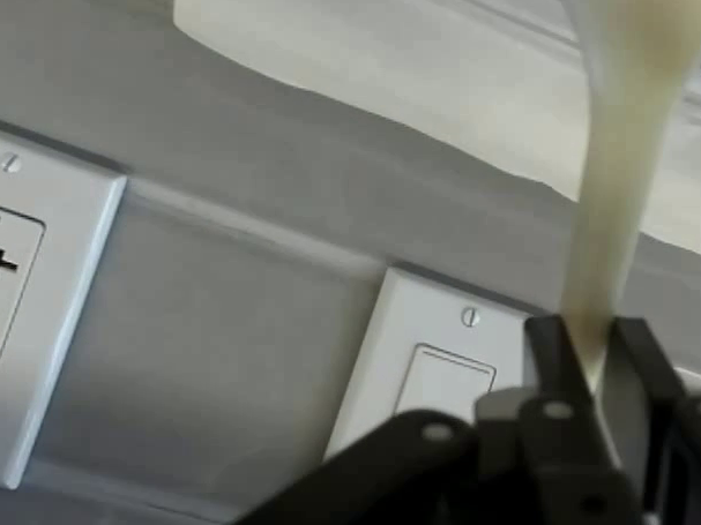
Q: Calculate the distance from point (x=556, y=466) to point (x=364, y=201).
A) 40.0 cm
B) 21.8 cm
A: B)
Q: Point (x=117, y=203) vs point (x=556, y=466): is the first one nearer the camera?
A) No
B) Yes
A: A)
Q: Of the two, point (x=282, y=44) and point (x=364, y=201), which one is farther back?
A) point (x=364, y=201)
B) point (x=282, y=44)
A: A)
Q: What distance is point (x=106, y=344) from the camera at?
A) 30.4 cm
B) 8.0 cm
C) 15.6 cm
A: A)
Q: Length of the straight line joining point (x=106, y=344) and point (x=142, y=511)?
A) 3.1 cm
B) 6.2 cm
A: B)
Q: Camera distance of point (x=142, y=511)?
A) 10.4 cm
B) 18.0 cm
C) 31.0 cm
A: C)
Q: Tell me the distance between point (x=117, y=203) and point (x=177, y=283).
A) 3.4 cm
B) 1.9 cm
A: A)
